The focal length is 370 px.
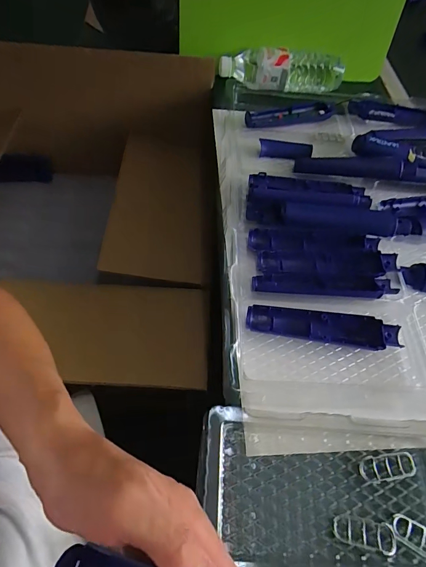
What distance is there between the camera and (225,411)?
333 mm

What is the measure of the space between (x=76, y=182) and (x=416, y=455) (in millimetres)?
795

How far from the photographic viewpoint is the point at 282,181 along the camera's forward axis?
541 mm

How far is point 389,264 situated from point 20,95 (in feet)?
2.44

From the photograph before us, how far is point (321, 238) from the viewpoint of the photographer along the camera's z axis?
18.87 inches

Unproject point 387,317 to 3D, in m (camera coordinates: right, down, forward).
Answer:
(0.209, 0.040, 0.441)

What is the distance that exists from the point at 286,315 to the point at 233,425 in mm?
137

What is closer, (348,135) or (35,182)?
(348,135)

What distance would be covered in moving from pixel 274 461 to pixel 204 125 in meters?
0.64

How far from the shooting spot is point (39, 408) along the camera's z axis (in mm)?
256

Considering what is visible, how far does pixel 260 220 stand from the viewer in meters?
0.49

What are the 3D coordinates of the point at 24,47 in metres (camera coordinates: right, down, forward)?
(-0.337, -0.422, 0.659)

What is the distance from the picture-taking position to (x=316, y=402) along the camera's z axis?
0.37m

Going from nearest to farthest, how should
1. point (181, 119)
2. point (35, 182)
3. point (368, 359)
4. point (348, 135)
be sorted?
point (368, 359)
point (348, 135)
point (181, 119)
point (35, 182)

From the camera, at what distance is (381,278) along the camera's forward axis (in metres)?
0.46

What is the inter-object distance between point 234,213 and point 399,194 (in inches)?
10.15

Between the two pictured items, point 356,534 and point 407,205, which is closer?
point 356,534

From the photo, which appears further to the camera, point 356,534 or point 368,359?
point 368,359

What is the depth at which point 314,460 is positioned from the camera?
34.6cm

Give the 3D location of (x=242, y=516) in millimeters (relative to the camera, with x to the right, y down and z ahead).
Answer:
(25, 199, 314)

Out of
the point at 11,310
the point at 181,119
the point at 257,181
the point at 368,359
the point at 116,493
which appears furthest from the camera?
the point at 181,119

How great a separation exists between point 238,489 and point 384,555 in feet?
0.42

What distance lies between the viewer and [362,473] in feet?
1.11
